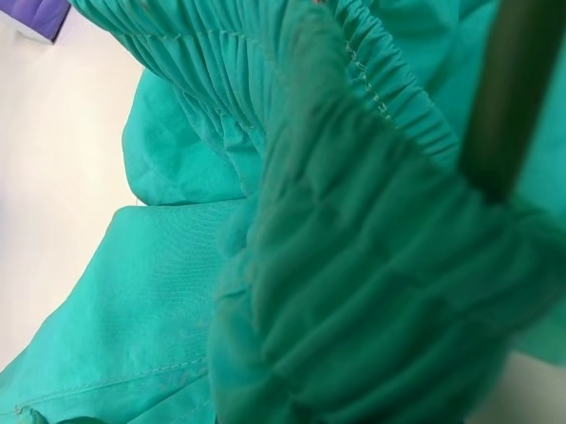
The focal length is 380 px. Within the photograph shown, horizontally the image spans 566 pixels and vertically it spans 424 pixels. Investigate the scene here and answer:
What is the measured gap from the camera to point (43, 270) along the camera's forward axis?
267 mm

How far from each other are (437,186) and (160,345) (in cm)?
10.6

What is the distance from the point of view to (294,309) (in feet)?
0.220

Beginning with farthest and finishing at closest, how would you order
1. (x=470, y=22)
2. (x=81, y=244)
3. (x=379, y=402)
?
(x=81, y=244) > (x=470, y=22) > (x=379, y=402)

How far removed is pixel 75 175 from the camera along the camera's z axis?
0.273 m

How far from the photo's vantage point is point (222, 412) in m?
0.068

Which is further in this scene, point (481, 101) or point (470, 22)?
point (470, 22)

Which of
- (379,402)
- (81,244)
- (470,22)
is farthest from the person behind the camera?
(81,244)

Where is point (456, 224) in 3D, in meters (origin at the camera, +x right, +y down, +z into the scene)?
(0.030, 0.002, 0.065)

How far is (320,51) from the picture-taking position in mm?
75

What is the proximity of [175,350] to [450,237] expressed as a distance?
0.099 meters

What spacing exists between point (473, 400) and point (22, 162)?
37.9 cm

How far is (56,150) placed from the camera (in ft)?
0.972

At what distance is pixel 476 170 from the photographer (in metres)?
0.081

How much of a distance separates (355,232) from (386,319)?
0.016 metres

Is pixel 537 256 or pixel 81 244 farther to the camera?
pixel 81 244

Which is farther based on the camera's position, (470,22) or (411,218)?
(470,22)

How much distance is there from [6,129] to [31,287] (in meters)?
0.186

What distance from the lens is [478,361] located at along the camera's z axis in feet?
0.218

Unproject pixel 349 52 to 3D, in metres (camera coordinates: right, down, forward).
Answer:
(0.016, -0.039, 0.092)

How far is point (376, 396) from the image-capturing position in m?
0.062

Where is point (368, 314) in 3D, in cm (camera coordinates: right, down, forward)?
(1.5, 1.8, 6.4)
